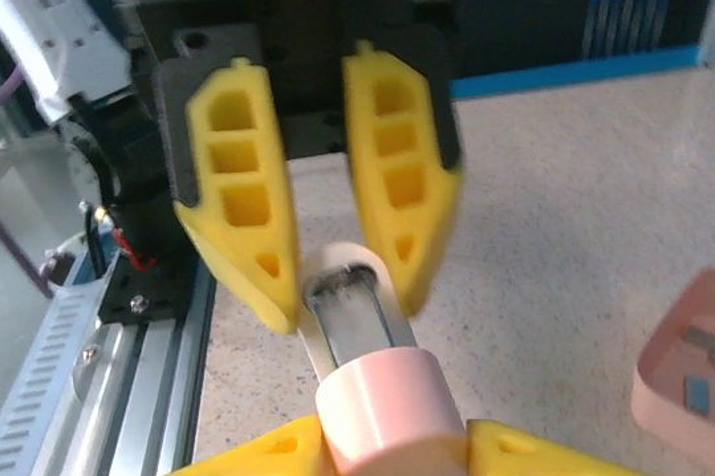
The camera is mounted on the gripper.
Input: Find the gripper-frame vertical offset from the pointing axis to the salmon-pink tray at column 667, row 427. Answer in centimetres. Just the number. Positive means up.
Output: -14.4
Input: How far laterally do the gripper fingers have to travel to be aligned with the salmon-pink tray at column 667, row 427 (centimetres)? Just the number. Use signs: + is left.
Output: -15.3
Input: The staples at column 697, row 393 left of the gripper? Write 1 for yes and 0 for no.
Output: 0
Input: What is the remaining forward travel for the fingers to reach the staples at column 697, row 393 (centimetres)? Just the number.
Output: 18.3
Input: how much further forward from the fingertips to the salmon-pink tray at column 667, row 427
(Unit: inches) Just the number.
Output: 5.9
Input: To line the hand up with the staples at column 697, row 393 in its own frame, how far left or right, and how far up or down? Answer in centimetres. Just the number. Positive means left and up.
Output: -18.7, -14.8
